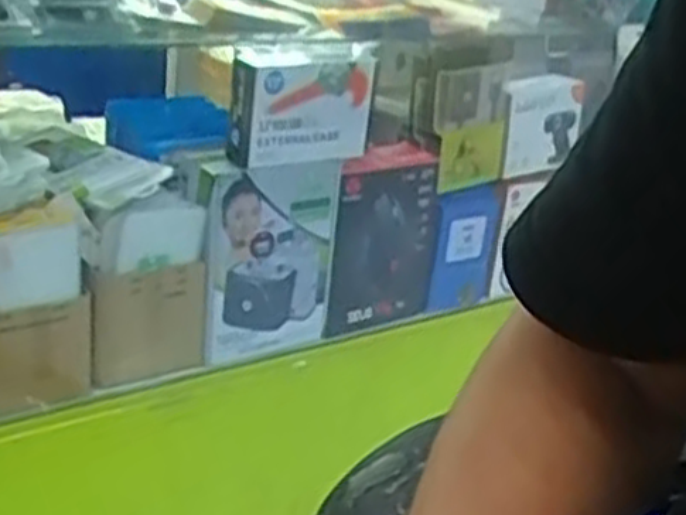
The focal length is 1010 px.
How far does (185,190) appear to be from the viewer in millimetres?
1010

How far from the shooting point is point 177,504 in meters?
1.09

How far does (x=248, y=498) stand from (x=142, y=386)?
0.767ft

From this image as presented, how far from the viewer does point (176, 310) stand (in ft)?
3.26

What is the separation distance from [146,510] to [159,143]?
39.1 cm

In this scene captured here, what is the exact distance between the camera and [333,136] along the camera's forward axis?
106.8 cm

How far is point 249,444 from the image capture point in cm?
112.0

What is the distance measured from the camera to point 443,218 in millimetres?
1194

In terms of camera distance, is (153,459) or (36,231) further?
(153,459)

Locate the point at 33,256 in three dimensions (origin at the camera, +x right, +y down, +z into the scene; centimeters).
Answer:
(-27.7, -0.1, 90.4)

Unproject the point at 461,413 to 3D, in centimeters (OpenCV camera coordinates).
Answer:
(4.9, 6.4, 41.5)

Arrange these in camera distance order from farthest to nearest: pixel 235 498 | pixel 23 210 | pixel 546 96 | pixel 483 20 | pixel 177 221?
pixel 483 20 → pixel 546 96 → pixel 235 498 → pixel 177 221 → pixel 23 210

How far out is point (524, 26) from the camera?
1.51 metres

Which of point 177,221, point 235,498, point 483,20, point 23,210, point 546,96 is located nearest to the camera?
point 23,210

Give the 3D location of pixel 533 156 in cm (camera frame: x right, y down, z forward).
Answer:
(23.8, -12.6, 126.3)

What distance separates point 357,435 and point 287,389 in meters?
0.14

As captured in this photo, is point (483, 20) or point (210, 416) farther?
point (483, 20)

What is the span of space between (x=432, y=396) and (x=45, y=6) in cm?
64.7

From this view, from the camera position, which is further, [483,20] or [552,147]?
[483,20]

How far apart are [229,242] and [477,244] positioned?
1.171 feet

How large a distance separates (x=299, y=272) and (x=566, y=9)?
0.74m

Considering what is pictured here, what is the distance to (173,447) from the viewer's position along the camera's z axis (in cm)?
105.4

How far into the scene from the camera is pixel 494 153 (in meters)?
1.23
